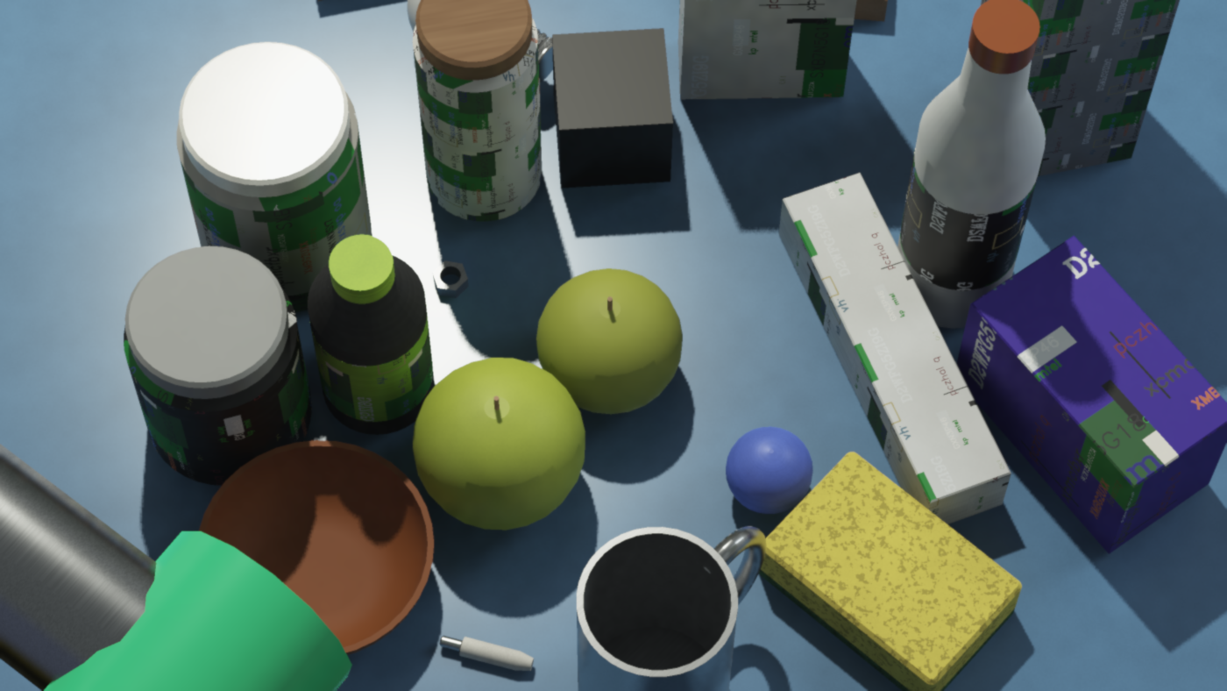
[request] Looking at this photo, what's the depth of the jar at 273,160?
A) 0.88 m
B) 1.41 m
[reply] B
[request] Would you say pixel 331,35 lies more than 3 m from where the camera is?
A) Yes
B) No
[reply] B
[request] Tell me how far into the scene pixel 1055,128 sits, measured from the camera.
A) 8.87 m
B) 4.92 m
C) 2.73 m
D) 1.51 m
[reply] D
